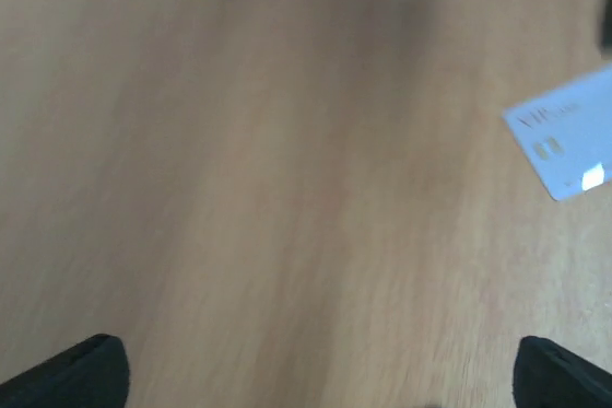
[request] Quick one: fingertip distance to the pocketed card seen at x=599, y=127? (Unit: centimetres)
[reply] 20.2 centimetres
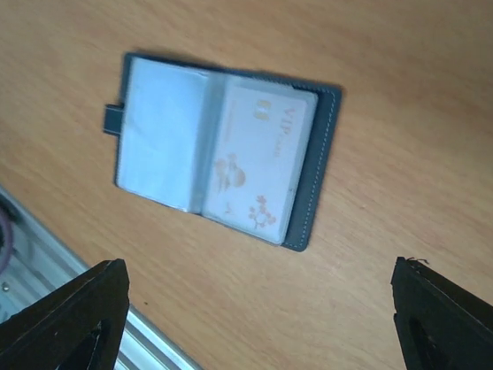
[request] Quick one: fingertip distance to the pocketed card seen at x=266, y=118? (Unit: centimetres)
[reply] 13.0 centimetres
